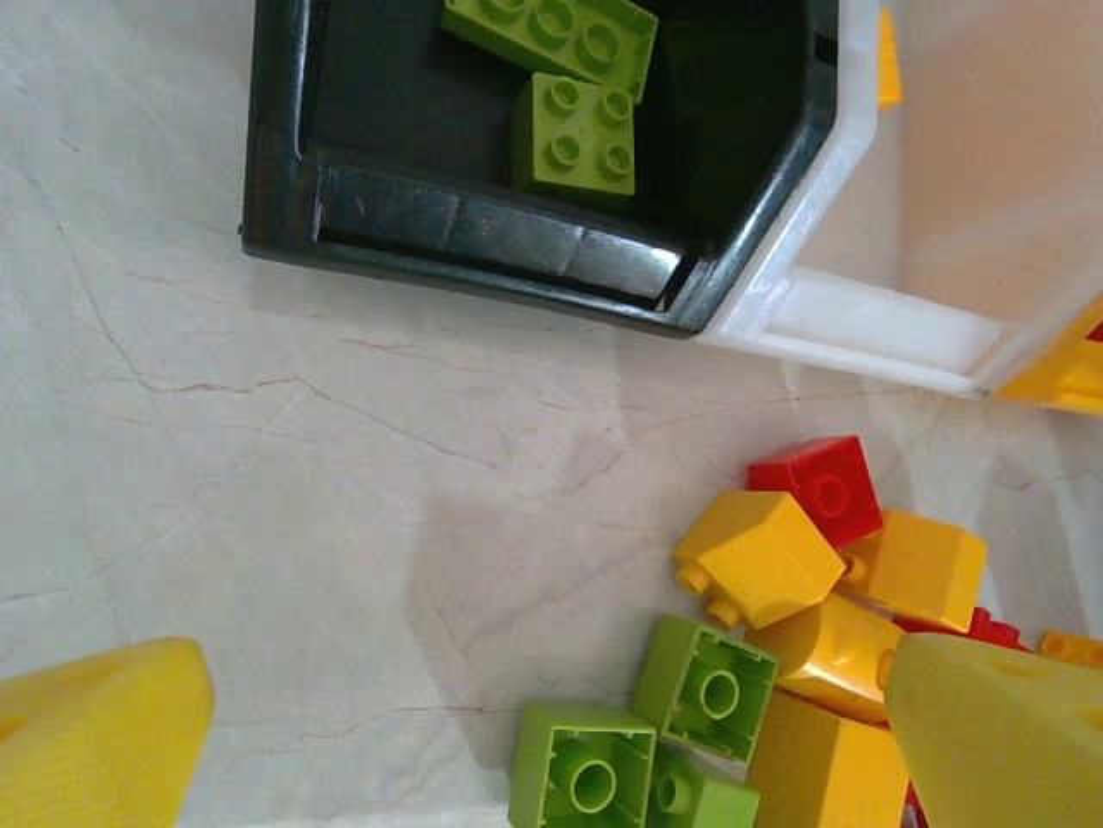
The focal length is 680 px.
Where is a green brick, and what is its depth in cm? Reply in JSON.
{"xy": [707, 682], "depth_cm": 19.0}
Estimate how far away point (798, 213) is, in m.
0.164
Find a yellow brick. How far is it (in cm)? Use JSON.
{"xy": [752, 552], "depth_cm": 19.6}
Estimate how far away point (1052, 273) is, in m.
0.205
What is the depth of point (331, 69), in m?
0.186
